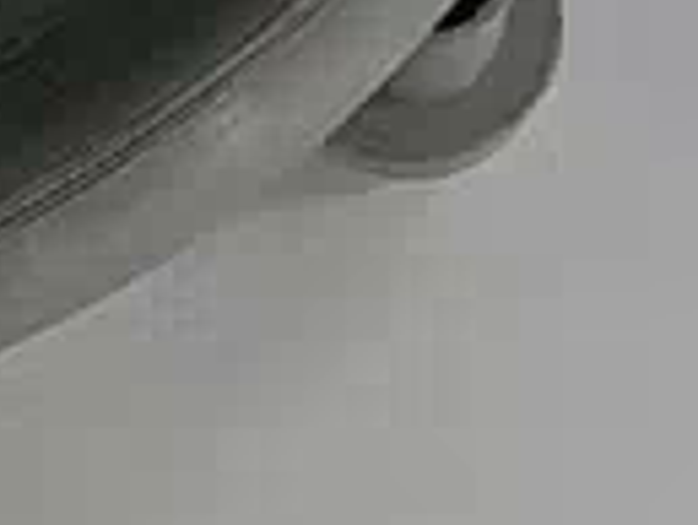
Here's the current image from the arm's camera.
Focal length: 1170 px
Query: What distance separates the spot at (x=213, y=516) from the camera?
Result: 35.9cm
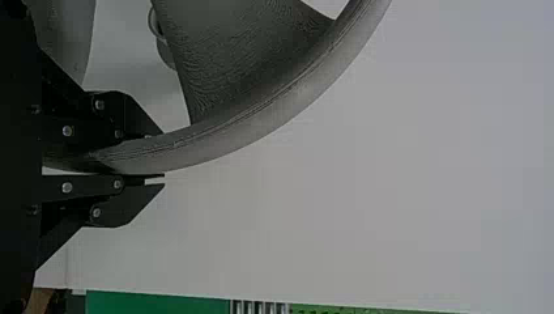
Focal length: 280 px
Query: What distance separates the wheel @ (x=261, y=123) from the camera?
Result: 11.4cm
